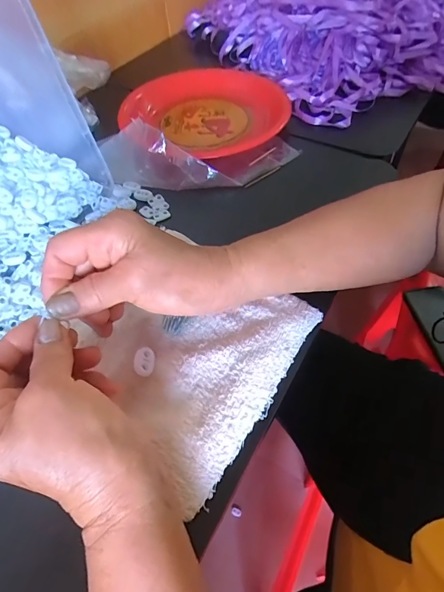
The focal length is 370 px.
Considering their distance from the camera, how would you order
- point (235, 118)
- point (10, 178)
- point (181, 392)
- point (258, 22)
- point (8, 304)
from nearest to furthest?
point (181, 392), point (8, 304), point (10, 178), point (235, 118), point (258, 22)

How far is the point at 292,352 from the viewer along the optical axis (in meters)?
0.291

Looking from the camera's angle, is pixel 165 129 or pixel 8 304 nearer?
pixel 8 304

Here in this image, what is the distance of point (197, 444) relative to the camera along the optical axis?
0.246 meters

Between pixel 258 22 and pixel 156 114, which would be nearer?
pixel 156 114

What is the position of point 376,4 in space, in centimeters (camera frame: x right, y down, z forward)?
(22.0, -41.4, 52.5)

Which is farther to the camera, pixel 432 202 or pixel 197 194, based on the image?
pixel 197 194

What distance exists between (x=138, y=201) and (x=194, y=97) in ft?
0.831

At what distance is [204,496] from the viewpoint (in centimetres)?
23.8

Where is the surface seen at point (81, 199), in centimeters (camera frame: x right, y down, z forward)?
(-15.6, -10.7, 40.9)

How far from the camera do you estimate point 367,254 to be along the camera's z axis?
0.295 m

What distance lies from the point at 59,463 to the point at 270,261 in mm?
178

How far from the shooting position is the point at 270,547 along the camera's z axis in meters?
0.822

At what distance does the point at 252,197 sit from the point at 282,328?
0.658ft

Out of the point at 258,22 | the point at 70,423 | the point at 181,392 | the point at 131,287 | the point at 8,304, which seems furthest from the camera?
the point at 258,22

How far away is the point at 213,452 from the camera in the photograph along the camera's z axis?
0.246 m

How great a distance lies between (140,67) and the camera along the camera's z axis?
0.645 metres

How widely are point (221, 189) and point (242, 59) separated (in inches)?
13.48

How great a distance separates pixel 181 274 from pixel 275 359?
10.0cm

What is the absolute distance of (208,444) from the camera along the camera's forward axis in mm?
247

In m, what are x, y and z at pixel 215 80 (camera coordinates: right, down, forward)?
(-0.010, -0.327, 0.562)

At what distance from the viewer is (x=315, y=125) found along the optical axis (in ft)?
1.666

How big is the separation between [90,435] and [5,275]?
243mm
